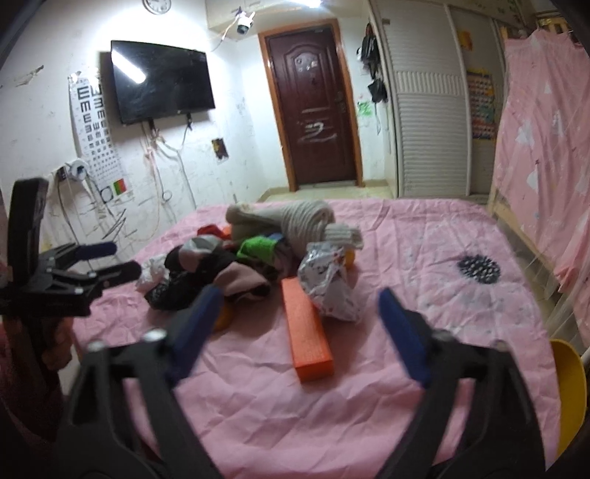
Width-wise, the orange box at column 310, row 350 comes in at 2.3 centimeters.
